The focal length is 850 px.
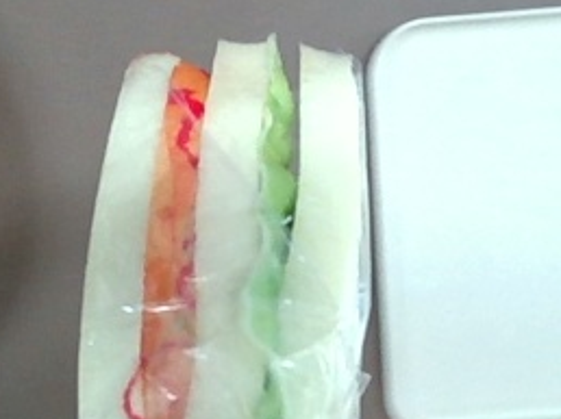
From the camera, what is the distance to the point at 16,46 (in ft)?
1.667

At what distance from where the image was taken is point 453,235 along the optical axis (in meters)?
0.518

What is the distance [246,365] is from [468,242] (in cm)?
40.2

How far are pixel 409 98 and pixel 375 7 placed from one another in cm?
5.6

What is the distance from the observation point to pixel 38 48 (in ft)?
1.666

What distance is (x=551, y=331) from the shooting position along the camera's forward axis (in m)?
0.529

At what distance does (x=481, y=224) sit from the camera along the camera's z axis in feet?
1.696

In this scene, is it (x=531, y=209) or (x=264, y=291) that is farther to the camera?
(x=531, y=209)

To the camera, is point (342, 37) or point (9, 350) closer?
point (342, 37)

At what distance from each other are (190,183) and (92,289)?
0.026 metres

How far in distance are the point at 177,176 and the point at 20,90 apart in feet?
1.279

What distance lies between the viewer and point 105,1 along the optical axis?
0.503 meters

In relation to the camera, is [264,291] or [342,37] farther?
[342,37]

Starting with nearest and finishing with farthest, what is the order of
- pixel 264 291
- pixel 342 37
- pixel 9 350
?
1. pixel 264 291
2. pixel 342 37
3. pixel 9 350

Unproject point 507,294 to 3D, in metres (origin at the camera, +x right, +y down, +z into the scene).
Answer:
(0.143, 0.054, 0.524)

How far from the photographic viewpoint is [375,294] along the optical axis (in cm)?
53.0

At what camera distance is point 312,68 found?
0.180 meters

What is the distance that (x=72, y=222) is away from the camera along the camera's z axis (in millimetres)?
526

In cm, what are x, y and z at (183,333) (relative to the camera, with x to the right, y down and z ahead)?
(-1.6, 2.1, 13.9)

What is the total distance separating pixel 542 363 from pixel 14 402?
1.134 feet

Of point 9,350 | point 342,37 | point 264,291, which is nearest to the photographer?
point 264,291

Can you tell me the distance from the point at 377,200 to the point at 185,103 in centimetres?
36.3

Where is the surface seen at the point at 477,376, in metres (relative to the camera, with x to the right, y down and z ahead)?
(0.127, 0.108, 0.534)
